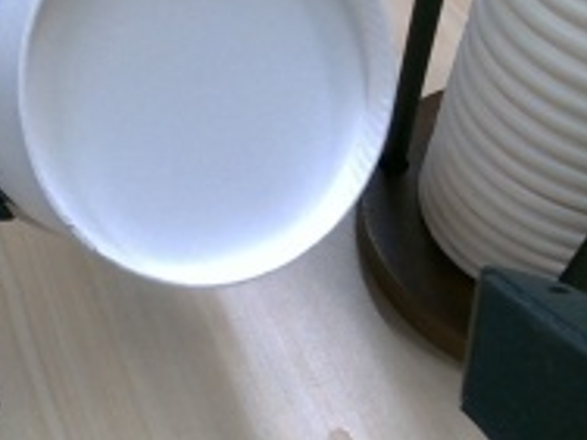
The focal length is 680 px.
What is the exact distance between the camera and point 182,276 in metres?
0.093

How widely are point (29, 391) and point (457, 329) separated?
0.112 m

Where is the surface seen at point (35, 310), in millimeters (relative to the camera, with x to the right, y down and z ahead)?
(-75, 26, 188)

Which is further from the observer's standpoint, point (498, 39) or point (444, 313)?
point (444, 313)

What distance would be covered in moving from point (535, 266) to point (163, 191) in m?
0.106

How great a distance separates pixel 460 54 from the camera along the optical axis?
0.550 feet

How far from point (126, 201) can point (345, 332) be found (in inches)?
4.31

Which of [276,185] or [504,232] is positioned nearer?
[276,185]

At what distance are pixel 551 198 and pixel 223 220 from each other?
83 millimetres

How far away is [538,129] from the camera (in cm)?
14.5

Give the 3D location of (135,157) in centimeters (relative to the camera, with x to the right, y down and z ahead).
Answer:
(-2.1, -0.8, 8.9)

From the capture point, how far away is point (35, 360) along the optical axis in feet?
0.585

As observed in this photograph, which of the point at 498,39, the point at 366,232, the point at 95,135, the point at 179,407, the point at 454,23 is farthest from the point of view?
the point at 454,23

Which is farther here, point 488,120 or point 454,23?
point 454,23

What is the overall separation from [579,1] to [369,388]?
0.324 feet

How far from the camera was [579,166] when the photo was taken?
143 mm

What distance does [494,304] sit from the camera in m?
0.094

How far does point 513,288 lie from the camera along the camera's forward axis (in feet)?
0.305

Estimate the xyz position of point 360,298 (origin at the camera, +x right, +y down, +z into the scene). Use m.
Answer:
(0.018, 0.022, 0.194)

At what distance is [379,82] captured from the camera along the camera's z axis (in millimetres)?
102

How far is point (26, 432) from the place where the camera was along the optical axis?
16.6cm

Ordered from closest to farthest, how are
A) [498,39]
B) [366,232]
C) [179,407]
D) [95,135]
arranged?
[95,135], [498,39], [179,407], [366,232]
